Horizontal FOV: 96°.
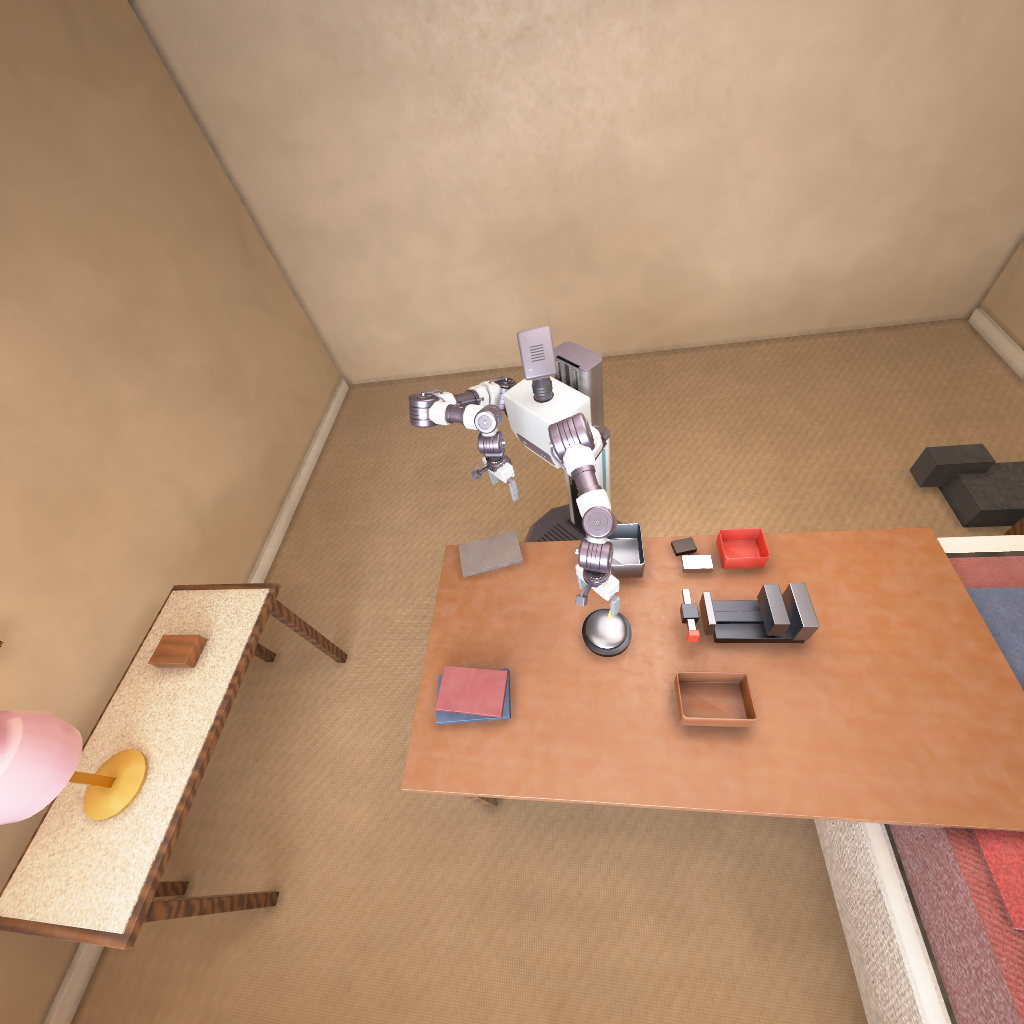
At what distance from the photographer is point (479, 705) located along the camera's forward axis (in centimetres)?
133.4

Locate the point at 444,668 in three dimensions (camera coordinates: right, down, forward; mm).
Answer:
(-207, 481, 1419)

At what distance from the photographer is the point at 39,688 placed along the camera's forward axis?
1693 millimetres

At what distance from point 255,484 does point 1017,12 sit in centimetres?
433.7

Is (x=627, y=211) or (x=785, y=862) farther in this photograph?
(x=627, y=211)

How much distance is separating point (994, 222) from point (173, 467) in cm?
466.6

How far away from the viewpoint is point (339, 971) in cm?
166.5

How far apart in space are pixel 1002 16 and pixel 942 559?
2543 mm

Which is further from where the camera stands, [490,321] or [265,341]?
[490,321]

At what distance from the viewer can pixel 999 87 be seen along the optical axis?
219.8 centimetres

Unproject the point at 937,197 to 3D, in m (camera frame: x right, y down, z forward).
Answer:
(2.362, -1.746, 2.564)

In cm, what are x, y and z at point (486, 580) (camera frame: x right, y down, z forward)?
(-9.0, 24.1, 162.6)

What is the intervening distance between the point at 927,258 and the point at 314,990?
473.4cm

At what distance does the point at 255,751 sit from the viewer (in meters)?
2.195

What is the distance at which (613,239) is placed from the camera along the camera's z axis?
285.6 cm

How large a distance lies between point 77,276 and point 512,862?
291.2 cm

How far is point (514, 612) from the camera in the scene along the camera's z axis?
1.533 m

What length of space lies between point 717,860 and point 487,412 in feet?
5.822

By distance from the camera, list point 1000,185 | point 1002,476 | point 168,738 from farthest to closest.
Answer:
point 1000,185, point 1002,476, point 168,738

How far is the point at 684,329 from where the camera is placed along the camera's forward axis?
329.8cm

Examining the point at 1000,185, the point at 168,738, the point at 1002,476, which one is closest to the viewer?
the point at 168,738

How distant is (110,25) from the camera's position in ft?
6.801

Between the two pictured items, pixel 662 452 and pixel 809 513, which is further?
pixel 662 452
